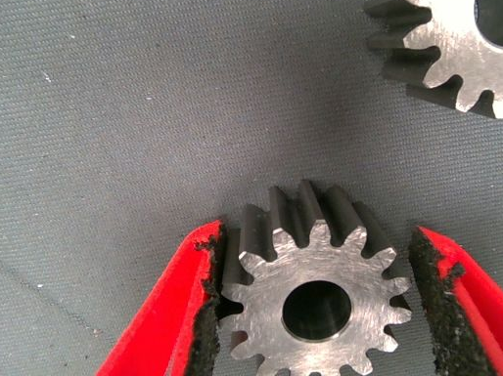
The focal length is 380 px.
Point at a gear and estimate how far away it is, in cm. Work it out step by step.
Location: (307, 261)
Edges: (223, 278), (406, 278)
Size in the image = 406 - 223 = 183 px
Actual size ≈ 3.8 cm
Distance from the camera = focal length * actual size / size in the image = 380 * 3.8 / 183 = 7.9 cm
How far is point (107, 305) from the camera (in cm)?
10.3
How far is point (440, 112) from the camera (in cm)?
9.6
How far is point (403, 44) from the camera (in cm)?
6.8
